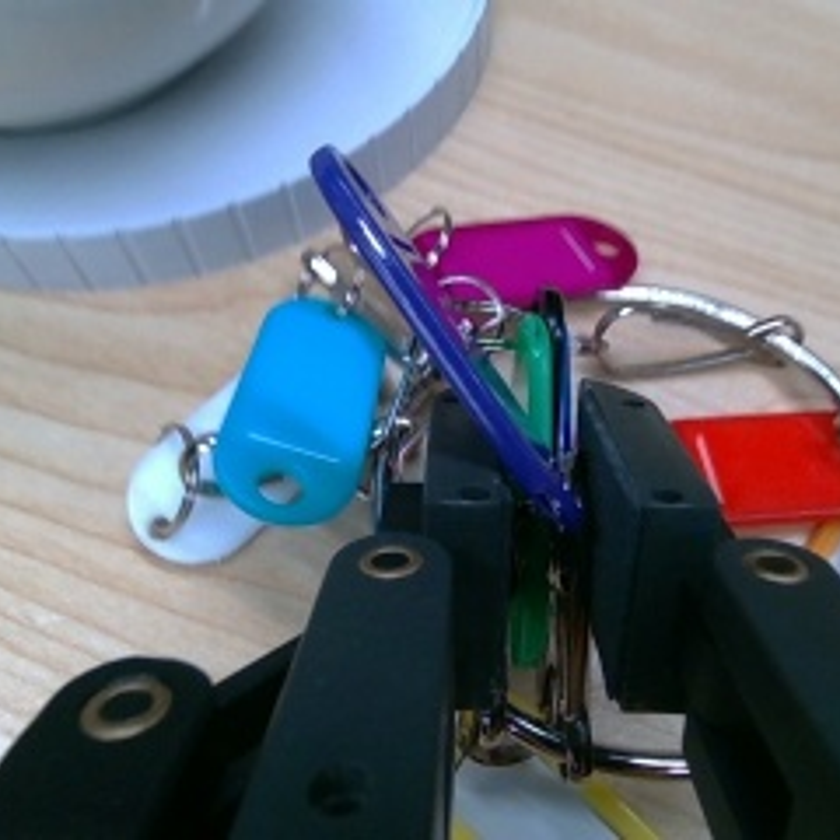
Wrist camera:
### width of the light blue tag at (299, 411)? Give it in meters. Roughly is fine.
0.02

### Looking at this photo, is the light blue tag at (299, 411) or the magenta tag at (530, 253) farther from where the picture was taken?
magenta tag

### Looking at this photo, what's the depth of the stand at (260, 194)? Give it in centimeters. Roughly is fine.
14

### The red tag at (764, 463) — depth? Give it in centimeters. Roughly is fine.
12

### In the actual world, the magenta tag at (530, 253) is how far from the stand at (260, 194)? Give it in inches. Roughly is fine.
2

